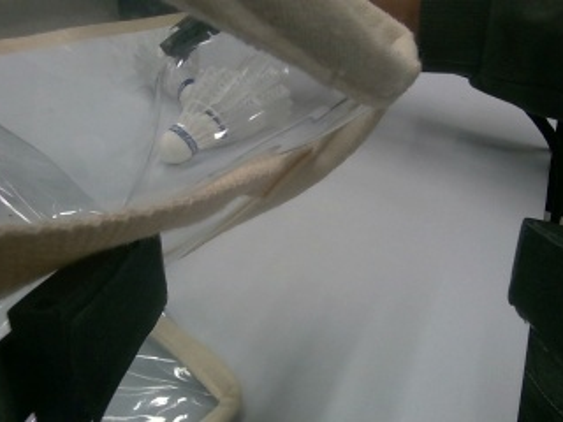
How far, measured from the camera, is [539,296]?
0.251 ft

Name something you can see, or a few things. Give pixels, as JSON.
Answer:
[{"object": "shuttlecock", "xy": [204, 120]}]

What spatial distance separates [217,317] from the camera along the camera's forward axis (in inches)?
7.41

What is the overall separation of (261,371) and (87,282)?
0.123m

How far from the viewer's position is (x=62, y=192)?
9.59 inches

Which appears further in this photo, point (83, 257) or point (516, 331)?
point (516, 331)

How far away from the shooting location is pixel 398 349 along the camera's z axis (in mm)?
187

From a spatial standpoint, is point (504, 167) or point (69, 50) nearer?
point (504, 167)

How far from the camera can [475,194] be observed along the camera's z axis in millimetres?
303

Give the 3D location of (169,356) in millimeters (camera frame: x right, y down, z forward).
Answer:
(-45, 59, 157)

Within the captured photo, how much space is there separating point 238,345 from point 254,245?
6.6 cm

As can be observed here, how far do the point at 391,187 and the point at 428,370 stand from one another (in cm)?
15.1

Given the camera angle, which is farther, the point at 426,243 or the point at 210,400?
the point at 426,243

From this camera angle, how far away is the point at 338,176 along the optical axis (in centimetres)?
29.6

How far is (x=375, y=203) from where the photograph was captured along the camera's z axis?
27.7 centimetres

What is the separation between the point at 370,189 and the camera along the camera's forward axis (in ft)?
0.949

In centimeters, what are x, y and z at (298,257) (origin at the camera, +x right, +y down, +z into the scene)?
(1.0, 2.8, 22.6)

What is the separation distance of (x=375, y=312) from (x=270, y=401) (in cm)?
7.4
